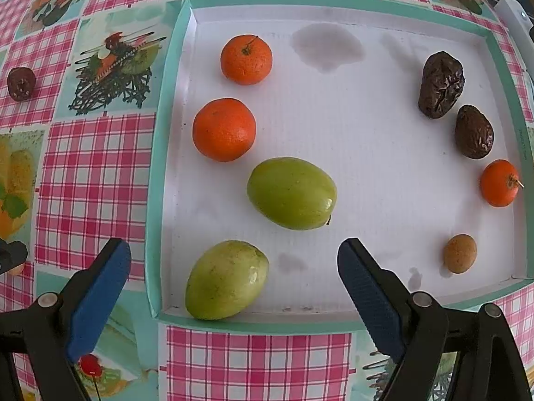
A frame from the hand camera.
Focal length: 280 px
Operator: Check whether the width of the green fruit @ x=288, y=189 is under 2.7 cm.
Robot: No.
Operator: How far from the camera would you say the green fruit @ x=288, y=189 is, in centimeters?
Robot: 14.5 cm or so.
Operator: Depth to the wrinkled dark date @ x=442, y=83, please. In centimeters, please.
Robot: 15.8 cm.
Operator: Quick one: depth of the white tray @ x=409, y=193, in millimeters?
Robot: The white tray @ x=409, y=193 sits about 166 mm away.
